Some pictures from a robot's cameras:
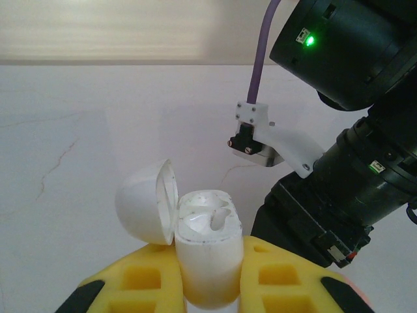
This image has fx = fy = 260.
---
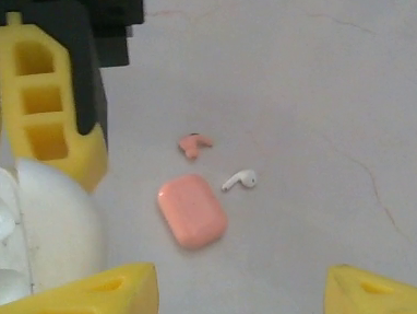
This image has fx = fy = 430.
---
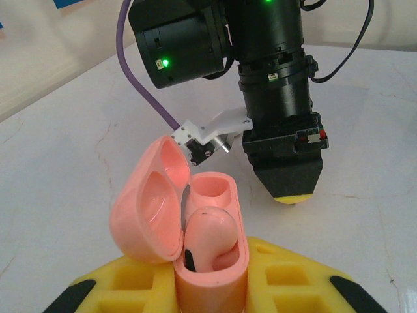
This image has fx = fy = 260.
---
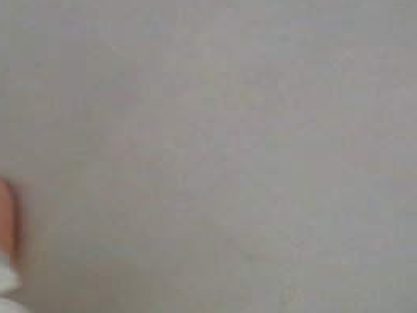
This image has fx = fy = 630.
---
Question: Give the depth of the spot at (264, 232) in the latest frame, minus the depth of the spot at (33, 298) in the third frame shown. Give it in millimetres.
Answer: -32 mm

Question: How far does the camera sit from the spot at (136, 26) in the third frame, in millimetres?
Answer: 179 mm

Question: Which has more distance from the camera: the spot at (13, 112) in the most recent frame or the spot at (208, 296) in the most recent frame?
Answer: the spot at (13, 112) in the most recent frame

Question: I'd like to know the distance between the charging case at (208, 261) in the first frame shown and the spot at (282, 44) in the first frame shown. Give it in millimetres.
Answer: 119 mm

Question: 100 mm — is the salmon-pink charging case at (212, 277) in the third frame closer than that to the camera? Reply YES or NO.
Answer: YES

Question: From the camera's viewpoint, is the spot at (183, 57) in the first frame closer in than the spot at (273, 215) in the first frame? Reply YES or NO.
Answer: NO

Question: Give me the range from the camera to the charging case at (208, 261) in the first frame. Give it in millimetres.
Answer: 67 mm

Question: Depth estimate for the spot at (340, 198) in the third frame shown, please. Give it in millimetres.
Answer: 279 mm

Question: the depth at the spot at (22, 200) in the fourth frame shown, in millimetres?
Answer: 246 mm

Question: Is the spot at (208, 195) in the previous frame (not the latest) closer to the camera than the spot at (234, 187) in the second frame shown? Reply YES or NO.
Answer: YES

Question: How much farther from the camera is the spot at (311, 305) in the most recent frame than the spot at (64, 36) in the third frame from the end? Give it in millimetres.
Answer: 66 mm

